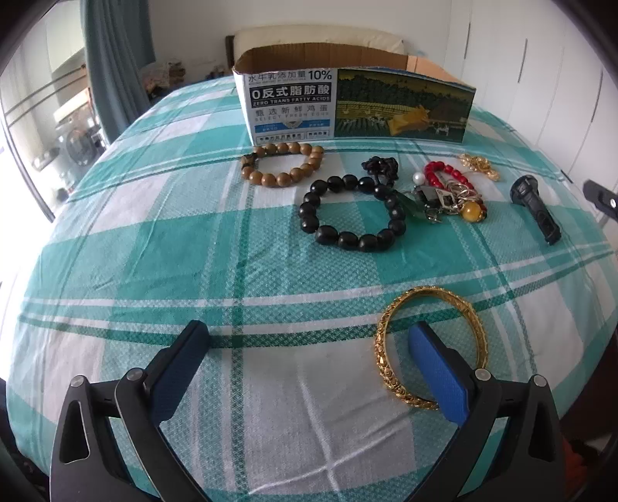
**I need the actual distance from point (102, 250) to point (194, 108), not the on-screen one. A rough figure will do. Don't use digits.**
three hundred thirty-one millimetres

**how far past point (238, 354) is point (399, 86), depth-wise
A rough figure will do. Don't use digits.**
seventy-seven millimetres

**From where this photo was taken, how far away is point (312, 235)? A rough figure will do. Don't use digits.**
one hundred fifty millimetres

**What's the straight distance from point (417, 292) over to point (399, 86)? A rough figure will do. Don't use digits.**
two hundred four millimetres

**Would point (417, 292) be more than 260 millimetres from the camera in this shot? Return a boolean.**
false

